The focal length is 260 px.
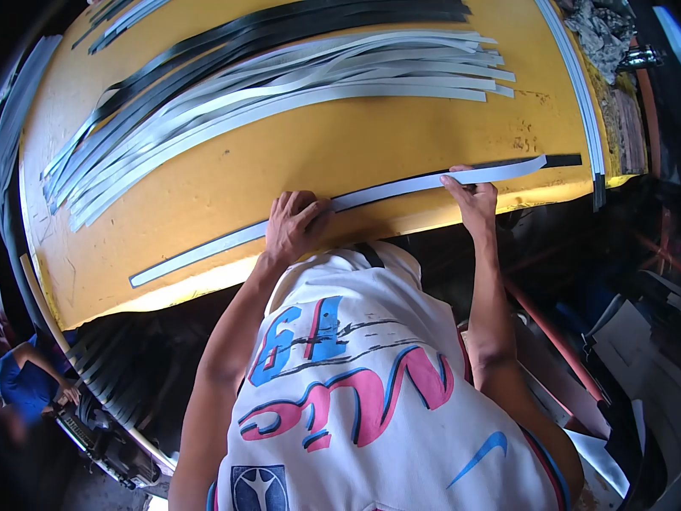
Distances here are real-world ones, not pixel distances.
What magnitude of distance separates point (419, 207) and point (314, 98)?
283mm

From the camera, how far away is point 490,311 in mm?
369

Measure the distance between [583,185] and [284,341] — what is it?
0.788 metres

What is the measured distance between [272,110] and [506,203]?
1.733 ft

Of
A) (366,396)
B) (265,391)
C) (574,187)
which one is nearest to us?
(366,396)

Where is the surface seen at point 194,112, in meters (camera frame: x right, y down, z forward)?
(-0.281, -0.274, 0.388)

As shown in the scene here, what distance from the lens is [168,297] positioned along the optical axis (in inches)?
20.90

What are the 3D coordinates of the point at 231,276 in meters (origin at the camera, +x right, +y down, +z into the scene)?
(-0.241, 0.044, 0.543)

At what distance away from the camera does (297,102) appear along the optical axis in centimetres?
41.0

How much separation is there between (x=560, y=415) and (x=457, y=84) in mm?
1548

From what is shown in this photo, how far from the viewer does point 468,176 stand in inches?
15.13

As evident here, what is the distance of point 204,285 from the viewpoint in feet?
1.741

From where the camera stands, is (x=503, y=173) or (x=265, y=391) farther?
(x=503, y=173)

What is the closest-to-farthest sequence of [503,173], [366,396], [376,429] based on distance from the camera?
1. [376,429]
2. [366,396]
3. [503,173]

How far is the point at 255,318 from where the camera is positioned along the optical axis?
400 millimetres

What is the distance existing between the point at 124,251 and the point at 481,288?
77.2 centimetres

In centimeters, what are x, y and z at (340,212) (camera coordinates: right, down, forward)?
(0.0, -7.8, 47.1)

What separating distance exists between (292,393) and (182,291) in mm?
446

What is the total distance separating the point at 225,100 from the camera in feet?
1.275

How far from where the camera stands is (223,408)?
0.262 meters

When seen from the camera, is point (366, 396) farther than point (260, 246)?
No

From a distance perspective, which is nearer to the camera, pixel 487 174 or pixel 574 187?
pixel 487 174

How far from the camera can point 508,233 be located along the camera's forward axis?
127.5 centimetres
